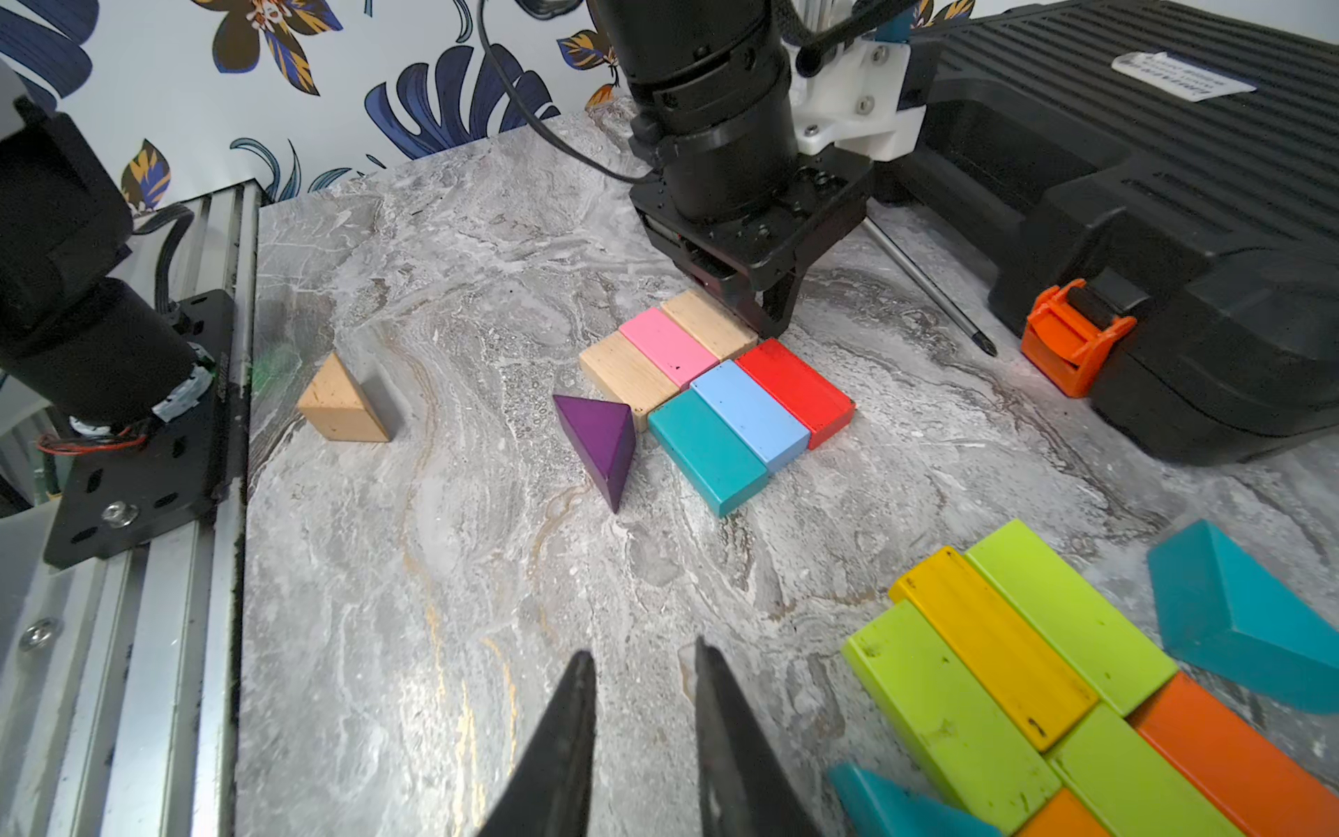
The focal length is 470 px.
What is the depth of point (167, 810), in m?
0.165
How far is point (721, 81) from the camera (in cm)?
17.5
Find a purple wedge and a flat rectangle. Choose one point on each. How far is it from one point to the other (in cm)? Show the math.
Purple wedge: at (600, 441), depth ~ 21.6 cm
Flat rectangle: at (713, 395), depth ~ 24.7 cm
Gap across the image ~ 6.0 cm
Depth gap = 24.7 - 21.6 = 3.1 cm
Total distance = sqrt(gap across the image**2 + depth gap**2) = sqrt(6.0**2 + 3.1**2) = 6.8 cm
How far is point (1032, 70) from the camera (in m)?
0.318
